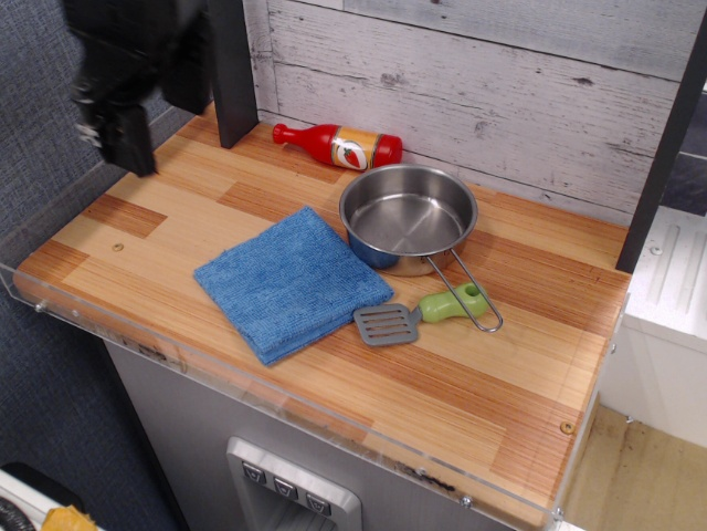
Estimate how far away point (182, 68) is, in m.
0.371
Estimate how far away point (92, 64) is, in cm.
30.7
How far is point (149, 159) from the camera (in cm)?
34.8
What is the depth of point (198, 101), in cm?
38.1
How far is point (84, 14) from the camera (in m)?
0.307
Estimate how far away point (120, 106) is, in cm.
31.4
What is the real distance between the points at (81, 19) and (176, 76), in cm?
6.9
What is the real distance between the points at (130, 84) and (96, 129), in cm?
3.4
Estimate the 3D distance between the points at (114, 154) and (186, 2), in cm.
8.6
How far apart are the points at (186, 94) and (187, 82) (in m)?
0.010
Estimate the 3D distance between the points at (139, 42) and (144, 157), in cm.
5.9
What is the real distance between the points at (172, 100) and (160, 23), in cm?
8.3
